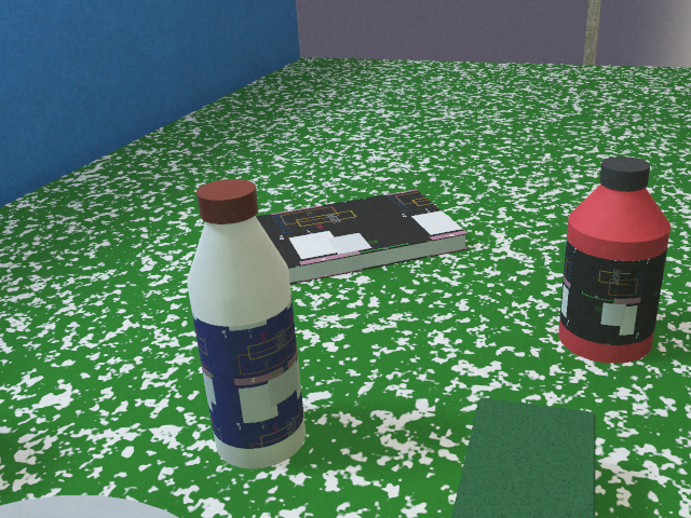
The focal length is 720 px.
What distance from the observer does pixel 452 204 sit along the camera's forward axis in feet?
2.488

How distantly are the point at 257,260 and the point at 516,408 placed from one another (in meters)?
0.161

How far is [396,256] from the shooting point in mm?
641

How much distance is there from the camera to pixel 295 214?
715 millimetres

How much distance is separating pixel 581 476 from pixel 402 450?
116 millimetres

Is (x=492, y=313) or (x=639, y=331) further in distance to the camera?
(x=492, y=313)

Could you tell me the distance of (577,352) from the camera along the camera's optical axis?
0.499m

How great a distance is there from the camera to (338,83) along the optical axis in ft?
4.227

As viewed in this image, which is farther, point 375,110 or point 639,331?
point 375,110

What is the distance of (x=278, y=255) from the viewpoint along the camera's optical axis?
1.274ft

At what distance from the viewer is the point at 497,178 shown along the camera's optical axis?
0.820 meters

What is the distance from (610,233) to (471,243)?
0.226 metres

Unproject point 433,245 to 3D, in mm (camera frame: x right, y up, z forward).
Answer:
(80, 12, 648)

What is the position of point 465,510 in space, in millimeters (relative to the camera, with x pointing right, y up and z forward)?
(55, -115, 327)

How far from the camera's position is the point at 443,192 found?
0.790m

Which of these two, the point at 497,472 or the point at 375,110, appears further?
the point at 375,110

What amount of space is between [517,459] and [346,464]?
0.108 m
